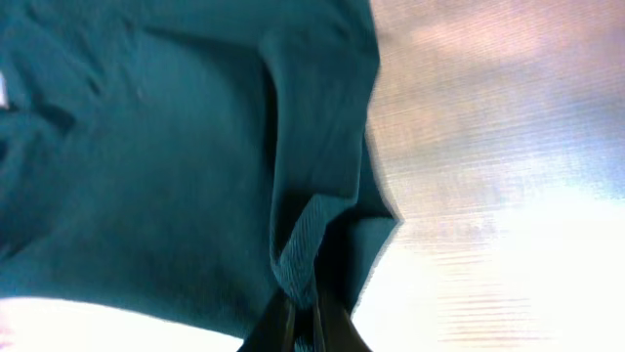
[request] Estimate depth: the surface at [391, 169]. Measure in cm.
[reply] 31 centimeters.
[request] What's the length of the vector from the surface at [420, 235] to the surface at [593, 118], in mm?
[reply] 171 millimeters.
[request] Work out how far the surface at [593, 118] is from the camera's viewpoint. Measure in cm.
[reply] 25 centimeters.
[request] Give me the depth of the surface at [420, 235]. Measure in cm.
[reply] 32 centimeters.
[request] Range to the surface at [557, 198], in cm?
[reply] 27 centimeters.
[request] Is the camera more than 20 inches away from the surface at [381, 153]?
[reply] No.
